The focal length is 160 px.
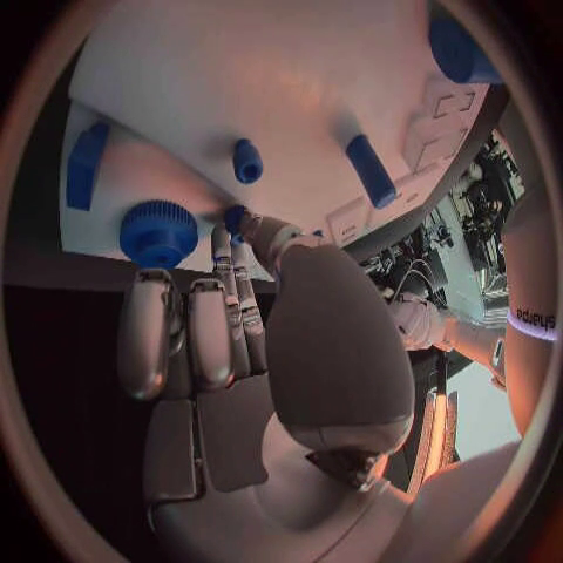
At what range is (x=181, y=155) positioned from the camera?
6.2 cm

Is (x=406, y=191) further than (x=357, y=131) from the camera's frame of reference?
Yes

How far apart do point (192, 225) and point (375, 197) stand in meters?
0.13

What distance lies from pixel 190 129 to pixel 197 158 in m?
0.02

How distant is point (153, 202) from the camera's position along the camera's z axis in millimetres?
78

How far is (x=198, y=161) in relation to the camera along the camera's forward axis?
0.226 feet

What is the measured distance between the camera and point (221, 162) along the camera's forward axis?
0.08 meters

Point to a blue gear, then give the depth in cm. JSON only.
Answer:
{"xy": [158, 230], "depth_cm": 8.8}

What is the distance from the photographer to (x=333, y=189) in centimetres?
13.4

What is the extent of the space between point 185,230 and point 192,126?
0.07 meters

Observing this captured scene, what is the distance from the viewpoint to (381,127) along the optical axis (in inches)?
2.89

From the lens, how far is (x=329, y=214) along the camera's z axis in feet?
0.59

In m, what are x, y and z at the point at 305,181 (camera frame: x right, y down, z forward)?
(0.022, -0.062, 0.112)

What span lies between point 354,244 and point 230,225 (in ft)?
1.06

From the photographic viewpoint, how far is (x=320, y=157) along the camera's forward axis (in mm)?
92

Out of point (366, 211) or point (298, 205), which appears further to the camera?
point (366, 211)

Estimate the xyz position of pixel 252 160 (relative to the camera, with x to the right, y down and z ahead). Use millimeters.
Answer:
(-11, -45, 64)
